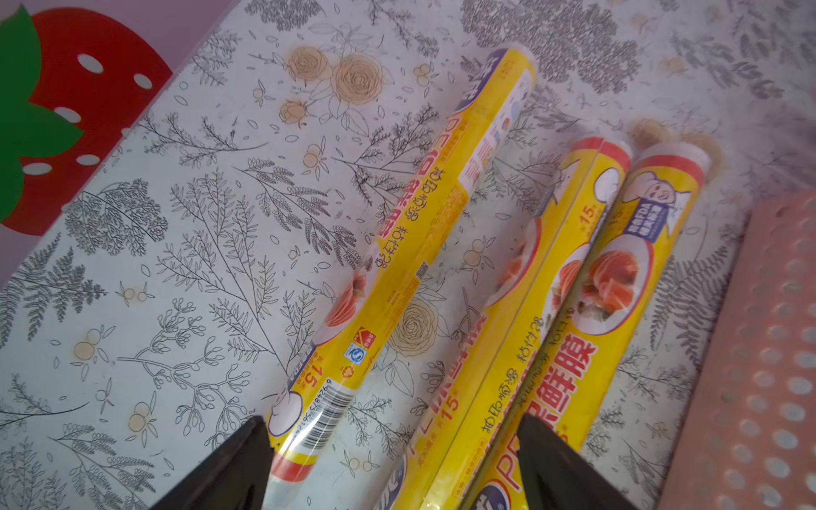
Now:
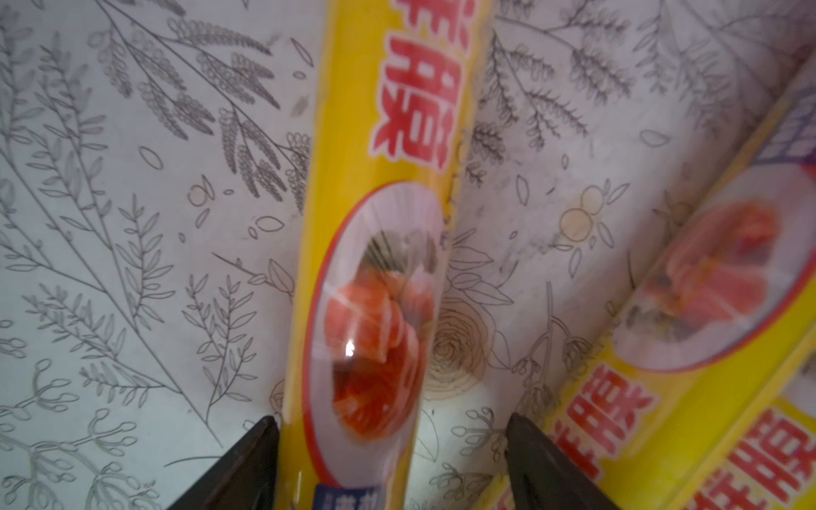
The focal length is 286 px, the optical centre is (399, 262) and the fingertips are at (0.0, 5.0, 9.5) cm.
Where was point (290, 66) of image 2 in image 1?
[334, 200]
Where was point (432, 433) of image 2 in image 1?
[409, 377]
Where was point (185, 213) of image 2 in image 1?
[286, 262]
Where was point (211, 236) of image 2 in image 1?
[297, 272]
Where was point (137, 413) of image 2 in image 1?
[251, 366]
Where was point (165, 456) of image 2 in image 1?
[262, 392]
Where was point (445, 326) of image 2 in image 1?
[411, 312]
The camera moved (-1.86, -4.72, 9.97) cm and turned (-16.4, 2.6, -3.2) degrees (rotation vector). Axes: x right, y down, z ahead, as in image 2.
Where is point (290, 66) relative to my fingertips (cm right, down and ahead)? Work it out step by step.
Match in image 1: (334, 200)
Lens distortion: small
Without the rotation = (334, 200) rotated by (16.4, -2.6, 3.2) degrees = (318, 100)
Shift in y = 100 - 66 = 34 px
Pixels from centre = 100 - 262 = -162 px
Depth = (focal length * move down - pixels from centre * move ahead) / shift = (286 * (-4.72) - (-162) * 9.97) / 34 = (-1349.92 - (-1615.14)) / 34 = 265.22 / 34 = 7.8 cm
Right of the camera: about -2.9 cm
Down from the camera: about -5.0 cm
Offset = (right, down, depth) - fingertips = (-2.9, -5.0, 7.8) - (0.0, 5.0, 9.5) = (-2.9, -10.0, -1.7) cm
Between the fingers? no
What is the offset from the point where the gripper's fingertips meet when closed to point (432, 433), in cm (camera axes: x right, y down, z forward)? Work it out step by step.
Match in image 1: (409, 377)
Lens distortion: small
Without the rotation = (409, 377) rotated by (16.4, -2.6, 3.2) degrees = (392, 290)
Shift in y = 290 - 433 = -143 px
Pixels from centre = 290 - 262 = 28 px
Depth = (focal length * move down - pixels from centre * move ahead) / shift = (286 * (-4.72) - 28 * 9.97) / (-143) = (-1349.92 - 279.16) / (-143) = -1629.08 / (-143) = 11.4 cm
Right of the camera: about 1.4 cm
Down from the camera: about 6.4 cm
Offset = (right, down, depth) - fingertips = (1.4, 6.4, 11.4) - (0.0, 5.0, 9.5) = (1.4, 1.4, 1.9) cm
Between the fingers? no
